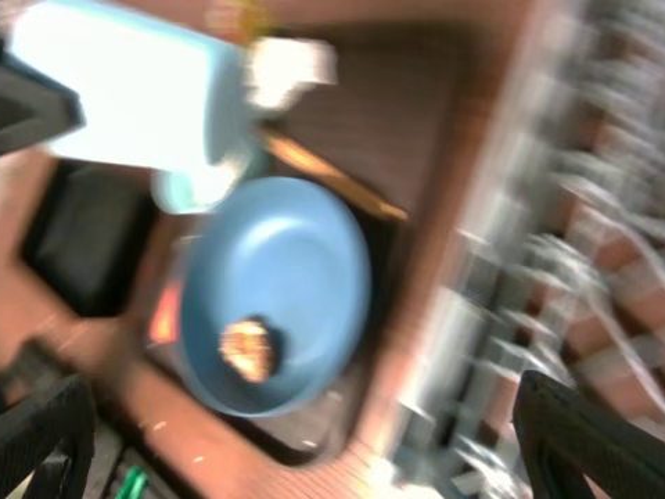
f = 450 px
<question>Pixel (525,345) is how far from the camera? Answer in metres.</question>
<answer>Its depth is about 0.302 metres.</answer>
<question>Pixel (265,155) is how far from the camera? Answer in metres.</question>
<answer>Its depth is about 0.483 metres.</answer>
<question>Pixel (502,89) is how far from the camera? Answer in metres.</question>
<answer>Its depth is about 0.367 metres.</answer>
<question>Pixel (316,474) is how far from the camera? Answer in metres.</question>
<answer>Its depth is about 0.361 metres.</answer>
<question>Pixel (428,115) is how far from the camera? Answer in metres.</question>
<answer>Its depth is about 0.392 metres.</answer>
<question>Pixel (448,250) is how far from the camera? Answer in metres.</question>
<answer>Its depth is about 0.355 metres.</answer>
